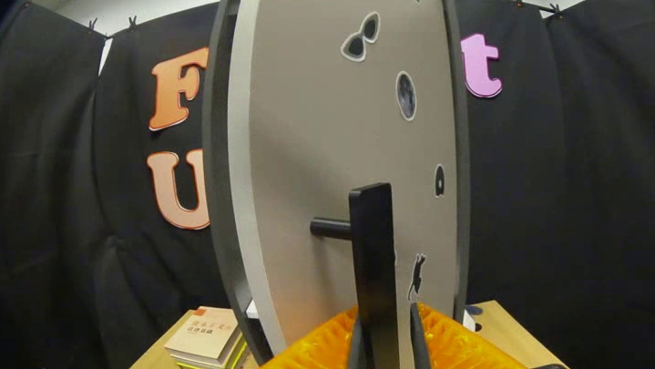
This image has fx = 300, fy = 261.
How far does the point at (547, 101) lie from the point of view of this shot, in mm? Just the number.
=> 853
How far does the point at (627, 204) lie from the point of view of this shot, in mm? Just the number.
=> 595
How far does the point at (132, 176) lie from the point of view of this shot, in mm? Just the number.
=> 968
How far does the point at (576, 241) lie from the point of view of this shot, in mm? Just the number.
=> 827
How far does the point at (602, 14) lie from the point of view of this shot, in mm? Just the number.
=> 533
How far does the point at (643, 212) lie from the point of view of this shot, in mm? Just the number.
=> 524
